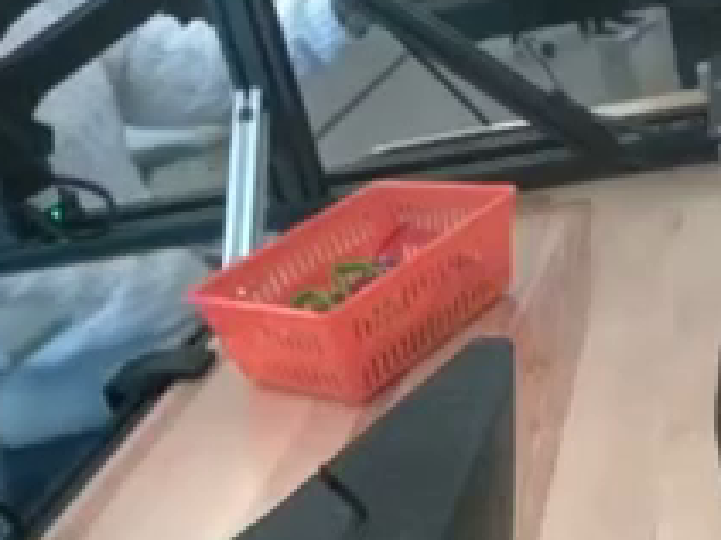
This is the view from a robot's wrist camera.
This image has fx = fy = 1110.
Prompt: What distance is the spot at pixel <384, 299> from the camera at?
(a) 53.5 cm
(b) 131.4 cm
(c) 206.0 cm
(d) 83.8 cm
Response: (a)

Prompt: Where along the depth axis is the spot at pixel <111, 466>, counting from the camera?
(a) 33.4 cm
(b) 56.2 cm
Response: (b)

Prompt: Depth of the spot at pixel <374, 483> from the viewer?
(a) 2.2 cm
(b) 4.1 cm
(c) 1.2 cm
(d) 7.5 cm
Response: (d)

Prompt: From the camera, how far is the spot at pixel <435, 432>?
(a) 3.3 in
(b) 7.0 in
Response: (a)

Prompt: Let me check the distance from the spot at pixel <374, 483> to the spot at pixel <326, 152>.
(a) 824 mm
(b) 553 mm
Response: (a)

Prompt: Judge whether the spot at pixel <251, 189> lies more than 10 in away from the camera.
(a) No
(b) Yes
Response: (b)

